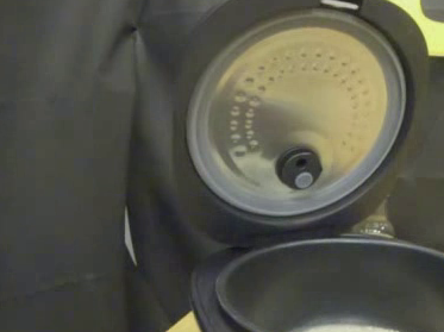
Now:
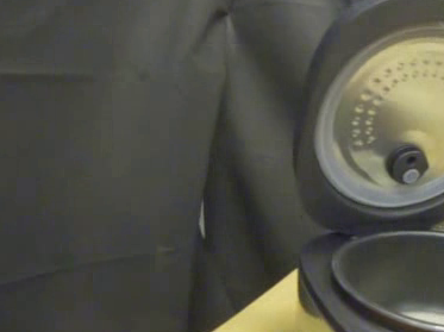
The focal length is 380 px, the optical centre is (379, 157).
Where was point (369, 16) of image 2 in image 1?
[231, 8]
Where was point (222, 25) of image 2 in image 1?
[130, 41]
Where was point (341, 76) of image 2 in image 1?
[207, 77]
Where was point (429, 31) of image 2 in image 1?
[302, 20]
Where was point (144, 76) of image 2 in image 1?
[55, 98]
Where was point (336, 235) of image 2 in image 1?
[234, 249]
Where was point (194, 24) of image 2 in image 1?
[103, 40]
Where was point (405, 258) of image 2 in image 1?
[311, 269]
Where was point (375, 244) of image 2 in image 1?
[267, 257]
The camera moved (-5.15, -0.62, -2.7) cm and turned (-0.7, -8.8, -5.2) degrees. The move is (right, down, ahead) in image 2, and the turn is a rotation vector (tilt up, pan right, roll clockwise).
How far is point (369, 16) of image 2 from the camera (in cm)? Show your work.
Match in image 1: (231, 8)
Lens distortion: too large to triangulate
Depth by eye ≈ 27.8 cm
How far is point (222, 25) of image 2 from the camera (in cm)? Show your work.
Match in image 1: (130, 41)
Lens distortion: too large to triangulate
Depth by eye ≈ 80.2 cm
